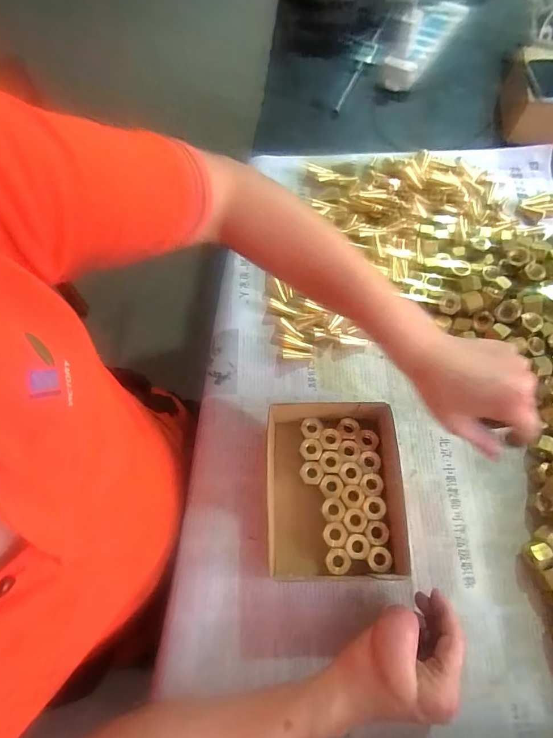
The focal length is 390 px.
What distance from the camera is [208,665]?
327mm

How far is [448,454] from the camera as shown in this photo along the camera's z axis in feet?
1.326

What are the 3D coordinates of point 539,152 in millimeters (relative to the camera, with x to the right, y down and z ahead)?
(372, -303, 581)

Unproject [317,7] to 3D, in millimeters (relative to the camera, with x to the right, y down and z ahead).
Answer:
(71, -627, 740)

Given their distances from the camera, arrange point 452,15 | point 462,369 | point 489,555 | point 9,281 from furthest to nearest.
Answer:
point 452,15 → point 489,555 → point 462,369 → point 9,281

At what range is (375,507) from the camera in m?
0.369

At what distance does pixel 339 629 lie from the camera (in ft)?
1.097

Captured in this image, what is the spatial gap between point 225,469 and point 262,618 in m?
0.143

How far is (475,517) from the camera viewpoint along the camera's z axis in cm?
37.5

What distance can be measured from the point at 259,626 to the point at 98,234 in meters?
0.344

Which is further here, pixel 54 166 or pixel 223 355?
pixel 223 355

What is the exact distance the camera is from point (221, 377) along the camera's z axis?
0.451 meters

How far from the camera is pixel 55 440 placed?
0.784ft

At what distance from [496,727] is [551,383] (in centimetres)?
31.5

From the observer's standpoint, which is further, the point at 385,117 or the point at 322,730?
the point at 385,117

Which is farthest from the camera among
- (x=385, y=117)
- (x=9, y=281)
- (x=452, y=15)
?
(x=452, y=15)

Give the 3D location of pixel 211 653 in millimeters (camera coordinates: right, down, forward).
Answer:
(-58, 253, 331)

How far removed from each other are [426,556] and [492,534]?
0.220 ft

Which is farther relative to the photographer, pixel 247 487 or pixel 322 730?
pixel 247 487

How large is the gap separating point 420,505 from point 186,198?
13.49 inches

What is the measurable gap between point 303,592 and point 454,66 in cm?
83.5

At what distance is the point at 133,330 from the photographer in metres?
1.368

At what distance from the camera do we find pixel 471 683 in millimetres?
318
